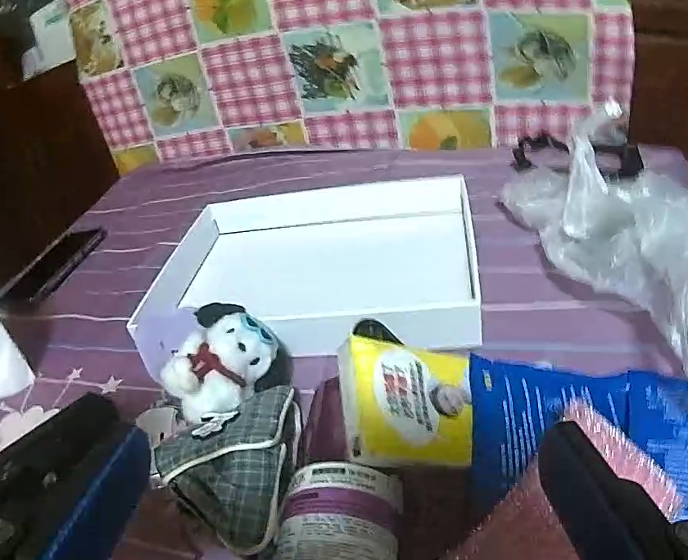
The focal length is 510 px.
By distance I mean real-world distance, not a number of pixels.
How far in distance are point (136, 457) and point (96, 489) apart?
18 millimetres

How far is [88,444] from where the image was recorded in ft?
0.423

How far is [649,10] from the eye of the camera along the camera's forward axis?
0.438 metres

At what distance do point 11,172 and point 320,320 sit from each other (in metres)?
0.900

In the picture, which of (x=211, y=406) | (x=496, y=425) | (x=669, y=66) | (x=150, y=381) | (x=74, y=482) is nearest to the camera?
(x=74, y=482)

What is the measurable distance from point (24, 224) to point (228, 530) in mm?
1027

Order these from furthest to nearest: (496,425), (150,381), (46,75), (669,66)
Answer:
1. (46,75)
2. (669,66)
3. (150,381)
4. (496,425)

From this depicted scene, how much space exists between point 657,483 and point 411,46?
1.682 ft

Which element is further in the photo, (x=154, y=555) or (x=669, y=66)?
(x=669, y=66)

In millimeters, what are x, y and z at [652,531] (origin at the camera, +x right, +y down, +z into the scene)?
(52, 42, 66)

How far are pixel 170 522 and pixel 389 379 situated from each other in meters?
0.160

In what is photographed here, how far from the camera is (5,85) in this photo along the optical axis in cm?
73.6

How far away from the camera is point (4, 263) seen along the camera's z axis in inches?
41.97

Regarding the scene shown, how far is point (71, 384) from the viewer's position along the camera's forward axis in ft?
1.251

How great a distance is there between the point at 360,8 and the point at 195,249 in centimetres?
33.1

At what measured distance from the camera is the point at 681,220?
0.893 ft

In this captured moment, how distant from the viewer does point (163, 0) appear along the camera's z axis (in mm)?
569

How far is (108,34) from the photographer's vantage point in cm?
61.5

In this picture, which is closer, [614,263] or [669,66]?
[614,263]

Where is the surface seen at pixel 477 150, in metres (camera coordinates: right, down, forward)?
(0.166, -0.161, 0.596)

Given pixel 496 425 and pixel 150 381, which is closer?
pixel 496 425

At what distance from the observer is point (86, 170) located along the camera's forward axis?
2.640ft

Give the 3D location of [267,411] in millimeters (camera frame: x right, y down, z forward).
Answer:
(-44, 74, 277)
